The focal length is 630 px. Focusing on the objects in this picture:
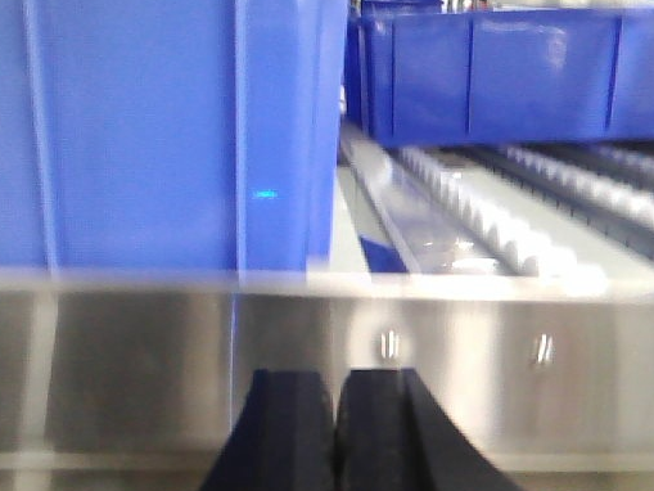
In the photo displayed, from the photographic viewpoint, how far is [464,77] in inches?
31.41

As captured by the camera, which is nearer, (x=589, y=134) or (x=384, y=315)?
(x=384, y=315)

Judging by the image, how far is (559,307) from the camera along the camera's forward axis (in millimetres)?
242

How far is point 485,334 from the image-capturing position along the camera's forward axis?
0.241 meters

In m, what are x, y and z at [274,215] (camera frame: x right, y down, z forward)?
(-0.021, -0.012, 0.252)

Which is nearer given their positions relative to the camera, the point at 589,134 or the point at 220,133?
the point at 220,133

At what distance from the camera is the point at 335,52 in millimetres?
270

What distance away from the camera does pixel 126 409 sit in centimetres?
23.6

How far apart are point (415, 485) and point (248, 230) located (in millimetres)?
179

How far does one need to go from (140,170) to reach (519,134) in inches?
26.33

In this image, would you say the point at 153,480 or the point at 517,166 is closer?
the point at 153,480

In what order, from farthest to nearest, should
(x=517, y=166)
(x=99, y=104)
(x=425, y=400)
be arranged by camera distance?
(x=517, y=166) → (x=99, y=104) → (x=425, y=400)

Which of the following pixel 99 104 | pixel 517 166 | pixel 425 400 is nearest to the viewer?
pixel 425 400

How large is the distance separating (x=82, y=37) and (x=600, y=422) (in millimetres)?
240

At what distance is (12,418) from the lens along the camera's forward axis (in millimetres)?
238

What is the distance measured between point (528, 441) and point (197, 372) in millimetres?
132

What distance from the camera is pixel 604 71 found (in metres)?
0.816

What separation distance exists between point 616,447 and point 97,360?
0.668 feet

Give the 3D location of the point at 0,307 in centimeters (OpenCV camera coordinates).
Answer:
(-11.7, 2.2, 23.0)

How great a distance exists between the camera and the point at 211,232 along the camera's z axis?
250 mm

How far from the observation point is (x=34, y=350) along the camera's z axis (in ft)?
0.748

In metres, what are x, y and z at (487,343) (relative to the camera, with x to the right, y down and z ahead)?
(0.061, 0.037, 0.242)

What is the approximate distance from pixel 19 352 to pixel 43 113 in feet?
0.281
